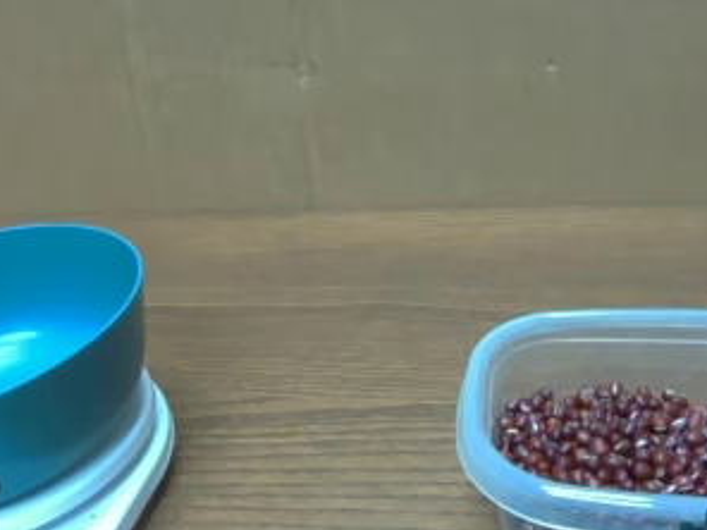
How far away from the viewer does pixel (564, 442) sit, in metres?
About 0.312m.
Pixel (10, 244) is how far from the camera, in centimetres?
About 41.0cm.
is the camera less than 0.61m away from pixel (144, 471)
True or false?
True.
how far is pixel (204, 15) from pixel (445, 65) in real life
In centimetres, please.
About 19.4cm.
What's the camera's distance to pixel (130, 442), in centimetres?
About 34.8cm.
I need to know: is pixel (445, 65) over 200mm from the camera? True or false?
True.
